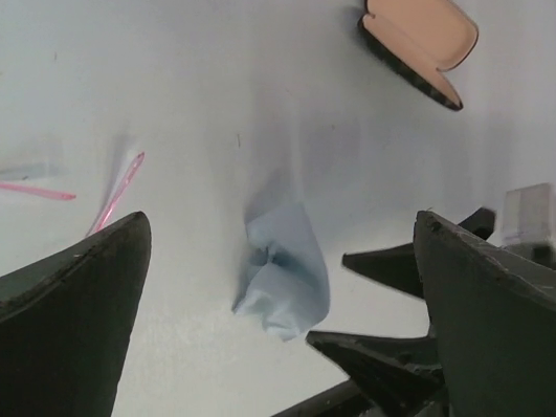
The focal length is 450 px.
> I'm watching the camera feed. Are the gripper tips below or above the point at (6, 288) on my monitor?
In the picture, the gripper tips are above the point at (6, 288).
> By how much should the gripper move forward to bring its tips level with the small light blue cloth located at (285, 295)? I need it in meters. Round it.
Close to 0.07 metres.
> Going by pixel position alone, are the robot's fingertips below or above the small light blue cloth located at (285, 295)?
In the 2D image, the robot's fingertips are above the small light blue cloth located at (285, 295).
